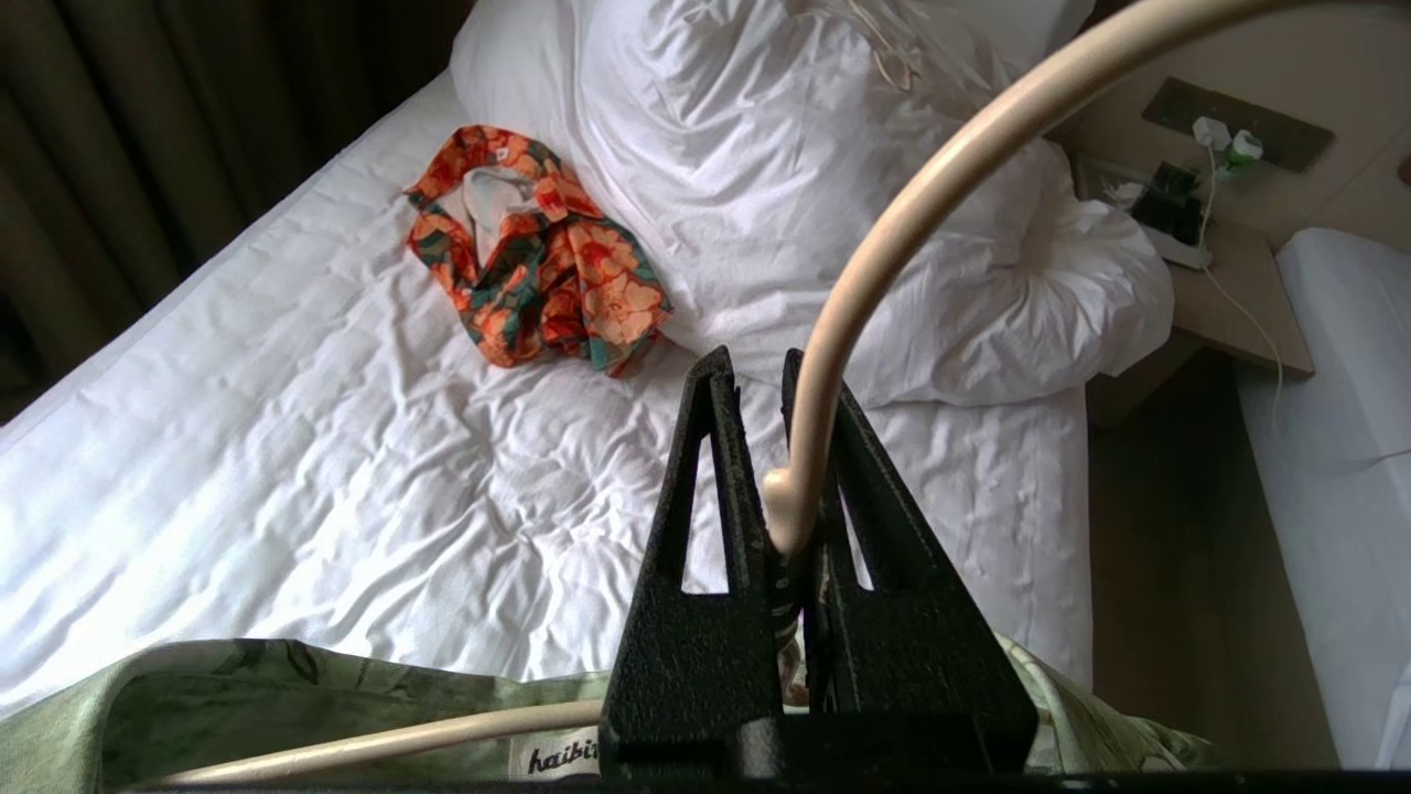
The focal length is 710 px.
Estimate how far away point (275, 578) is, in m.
0.68
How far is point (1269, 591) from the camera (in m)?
1.32
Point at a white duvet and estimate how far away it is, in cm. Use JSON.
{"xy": [287, 475], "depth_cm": 73.8}
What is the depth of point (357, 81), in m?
1.73
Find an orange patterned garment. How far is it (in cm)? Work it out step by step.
Pixel: (560, 293)
Edges: (464, 324), (593, 204)
Apparent span = sqrt((593 - 464)**2 + (324 - 204)**2) = 176 px
Real span ~ 22.5 cm
Depth = focal length * real span / apparent span = 710 * 22.5 / 176 = 90.8 cm
